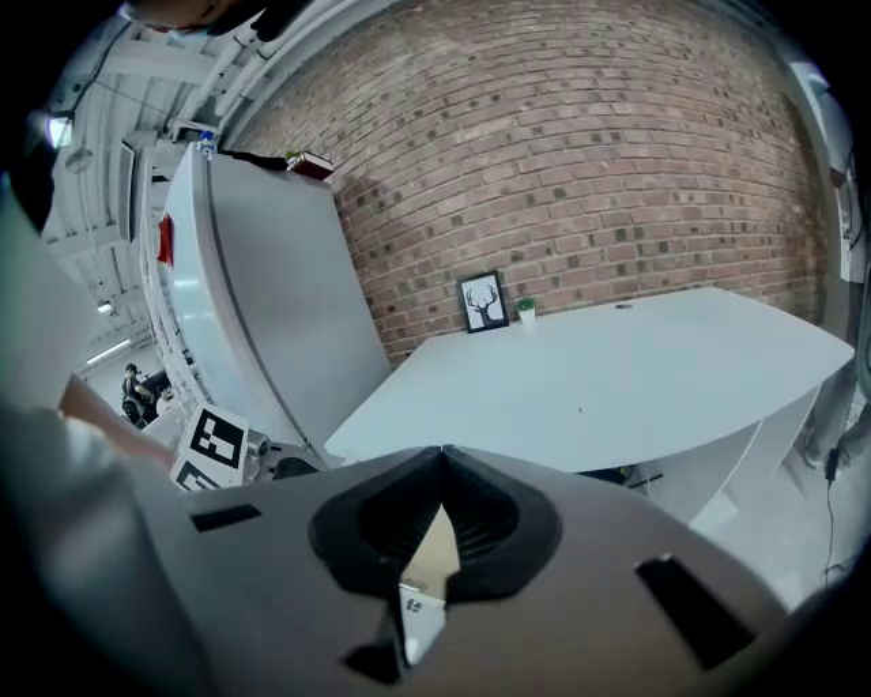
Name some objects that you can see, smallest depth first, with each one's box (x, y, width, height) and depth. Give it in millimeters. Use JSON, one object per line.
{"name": "small potted plant", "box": [516, 297, 20, 27], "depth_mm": 651}
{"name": "framed deer picture", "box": [459, 271, 50, 63], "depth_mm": 717}

